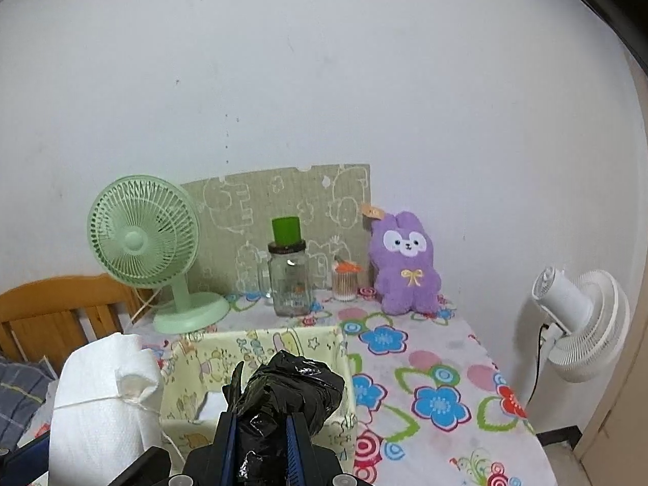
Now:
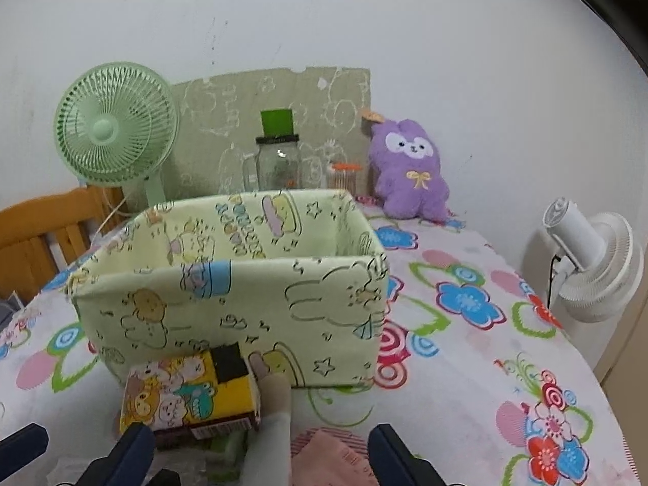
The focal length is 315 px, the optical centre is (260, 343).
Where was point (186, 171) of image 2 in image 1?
[206, 265]
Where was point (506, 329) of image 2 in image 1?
[468, 428]
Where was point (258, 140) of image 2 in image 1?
[270, 248]
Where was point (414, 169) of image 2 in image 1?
[408, 268]
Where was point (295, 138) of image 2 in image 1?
[302, 247]
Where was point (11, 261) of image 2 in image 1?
[42, 329]
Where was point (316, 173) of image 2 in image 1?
[322, 268]
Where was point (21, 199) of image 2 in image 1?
[52, 273]
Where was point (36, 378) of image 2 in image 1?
hidden
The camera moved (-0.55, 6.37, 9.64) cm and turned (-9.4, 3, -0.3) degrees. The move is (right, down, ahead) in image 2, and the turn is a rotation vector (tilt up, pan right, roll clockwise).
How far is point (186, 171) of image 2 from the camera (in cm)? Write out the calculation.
In image 1: (206, 265)
Lens distortion: too large to triangulate
Depth ≈ 59.7 cm
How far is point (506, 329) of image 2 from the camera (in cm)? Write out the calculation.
In image 1: (468, 428)
Lens distortion: too large to triangulate
Depth ≈ 23.4 cm
